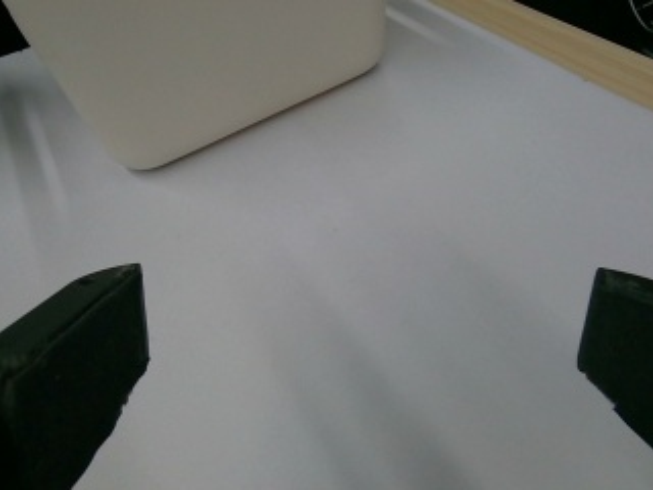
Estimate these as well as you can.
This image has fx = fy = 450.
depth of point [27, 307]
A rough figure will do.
0.27 m
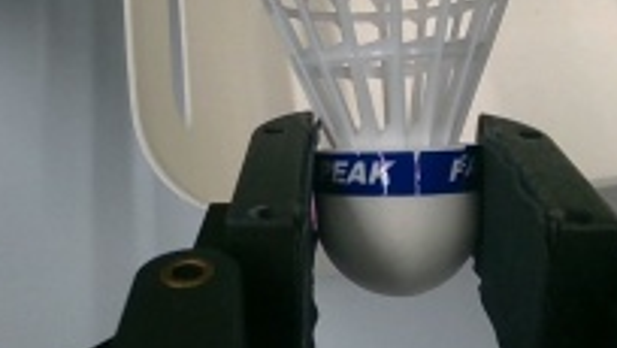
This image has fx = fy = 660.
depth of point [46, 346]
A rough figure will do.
0.31 m
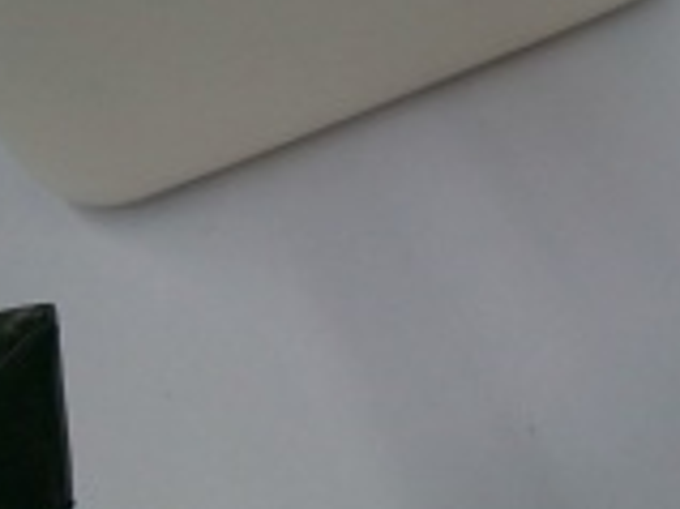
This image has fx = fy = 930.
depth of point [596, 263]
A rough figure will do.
0.28 m
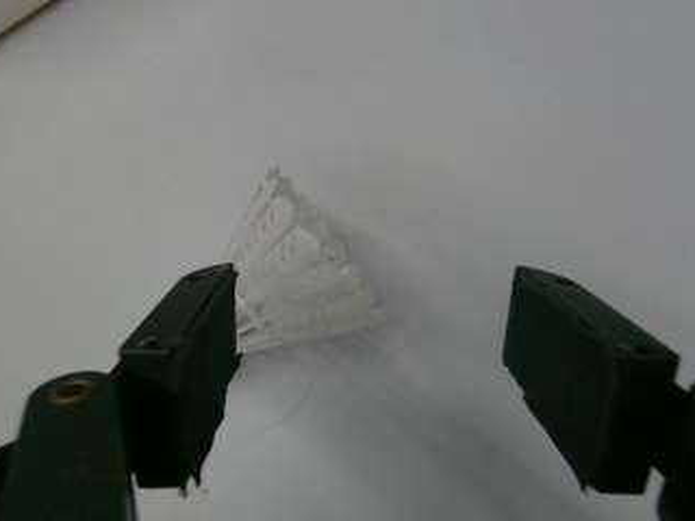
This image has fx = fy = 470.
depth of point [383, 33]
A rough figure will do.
0.26 m
